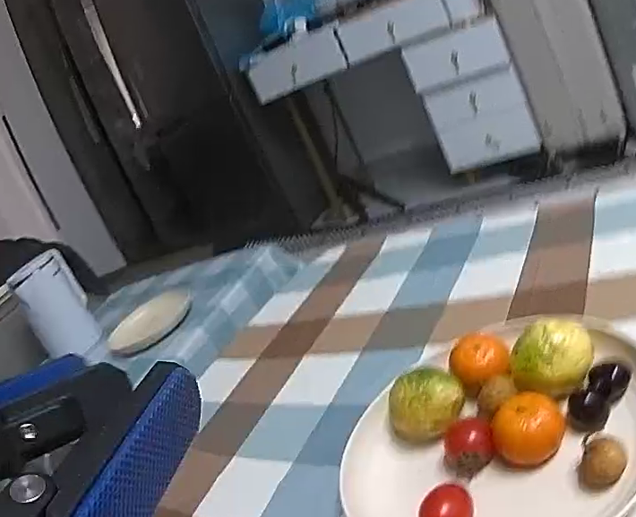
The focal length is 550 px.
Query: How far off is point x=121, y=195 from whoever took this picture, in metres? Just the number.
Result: 2.76
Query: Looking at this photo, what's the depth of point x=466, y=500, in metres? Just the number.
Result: 0.26
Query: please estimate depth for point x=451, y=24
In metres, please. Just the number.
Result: 1.64
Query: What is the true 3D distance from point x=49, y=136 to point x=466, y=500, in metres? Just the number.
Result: 3.12
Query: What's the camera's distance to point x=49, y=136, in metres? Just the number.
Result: 2.81
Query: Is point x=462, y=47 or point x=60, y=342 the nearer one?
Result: point x=60, y=342
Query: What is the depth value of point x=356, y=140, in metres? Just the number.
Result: 2.46
